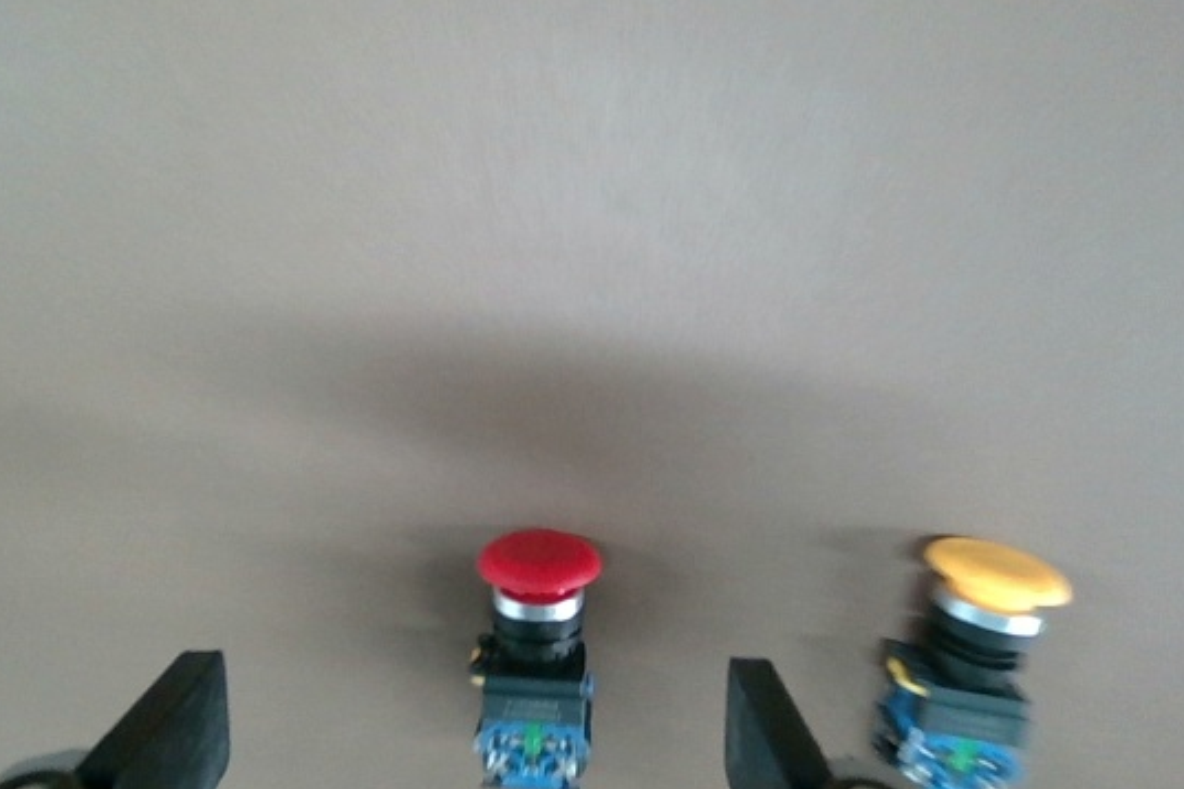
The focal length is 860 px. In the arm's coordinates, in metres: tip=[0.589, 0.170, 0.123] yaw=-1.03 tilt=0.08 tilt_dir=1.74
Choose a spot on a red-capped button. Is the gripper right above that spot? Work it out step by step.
Red-capped button: at (539, 565)
Spot straight below the gripper: (531, 513)
Offset right in the picture ≈ 0.004 m
Offset up in the picture ≈ -0.011 m
Picture right, in the arm's axes = (cos(yaw), sin(yaw)) = (cos(-1.03), sin(-1.03)) = (0.515, -0.857)
Picture up, in the arm's axes = (-sin(yaw), cos(yaw)) = (0.857, 0.515)
Move = offset right × picture right + offset up × picture up = 0.004 × (0.515, -0.857) + (-0.011) × (0.857, 0.515) = (-0.007, -0.009) m
New position = tip + move = (0.589, 0.170) + (-0.007, -0.009) = (0.582, 0.161) m
Length of the move = √((-0.007)² + (-0.009)²) = 0.011 m
Lined up (within 0.02 m)? 0.011 < 0.02, so yes
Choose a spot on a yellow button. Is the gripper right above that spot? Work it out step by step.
Yellow button: at (993, 576)
Spot straight below the gripper: (531, 513)
Offset right in the picture ≈ 0.142 m
Offset up in the picture ≈ -0.013 m
Picture right, in the arm's axes = (cos(yaw), sin(yaw)) = (cos(-1.03), sin(-1.03)) = (0.515, -0.857)
Picture up, in the arm's axes = (-sin(yaw), cos(yaw)) = (0.857, 0.515)
Move = offset right × picture right + offset up × picture up = 0.142 × (0.515, -0.857) + (-0.013) × (0.857, 0.515) = (0.062, -0.128) m
New position = tip + move = (0.589, 0.170) + (0.062, -0.128) = (0.651, 0.042) m
Length of the move = √(0.062² + (-0.128)²) = 0.142 m
Lined up (within 0.02 m)? 0.142 ≥ 0.02, so no
